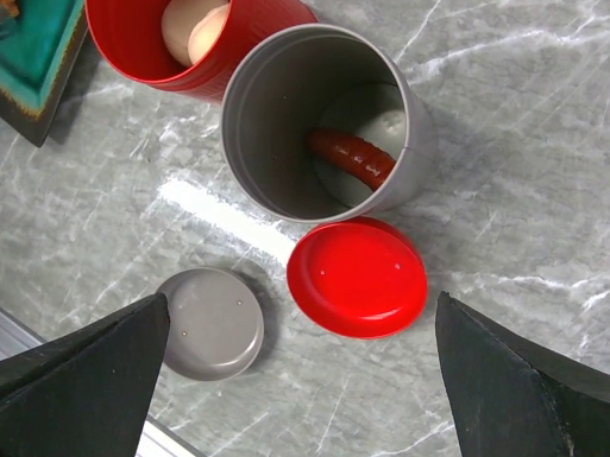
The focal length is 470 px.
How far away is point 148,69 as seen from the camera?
0.33m

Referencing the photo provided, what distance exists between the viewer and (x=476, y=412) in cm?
10.6

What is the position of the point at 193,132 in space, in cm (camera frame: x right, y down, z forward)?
(-10.6, -9.1, 45.1)

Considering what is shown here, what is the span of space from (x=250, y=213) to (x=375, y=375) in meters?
0.19

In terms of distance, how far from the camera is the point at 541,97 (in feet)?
1.13

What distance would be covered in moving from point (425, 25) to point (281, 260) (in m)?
0.23

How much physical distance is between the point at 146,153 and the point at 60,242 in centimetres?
15.7

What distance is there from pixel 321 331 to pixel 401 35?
0.852 feet

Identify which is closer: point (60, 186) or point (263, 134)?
point (263, 134)

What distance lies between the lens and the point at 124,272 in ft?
1.63

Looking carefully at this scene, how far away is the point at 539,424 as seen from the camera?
0.244 ft

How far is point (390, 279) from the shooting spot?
379mm

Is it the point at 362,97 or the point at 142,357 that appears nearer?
the point at 142,357

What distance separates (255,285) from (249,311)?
25 mm

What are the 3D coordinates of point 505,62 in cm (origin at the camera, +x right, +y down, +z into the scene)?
(15.0, -12.4, 35.0)

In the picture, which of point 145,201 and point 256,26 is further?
point 145,201

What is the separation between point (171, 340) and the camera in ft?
1.48

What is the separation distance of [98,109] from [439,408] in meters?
0.44

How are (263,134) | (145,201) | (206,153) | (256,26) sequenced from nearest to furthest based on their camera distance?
(256,26) < (263,134) < (206,153) < (145,201)

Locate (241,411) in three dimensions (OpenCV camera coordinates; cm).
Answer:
(-6.3, 18.3, 46.0)

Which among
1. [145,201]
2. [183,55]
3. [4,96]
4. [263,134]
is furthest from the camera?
[4,96]

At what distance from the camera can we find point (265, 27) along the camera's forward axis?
0.30 m

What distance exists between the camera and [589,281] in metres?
0.34
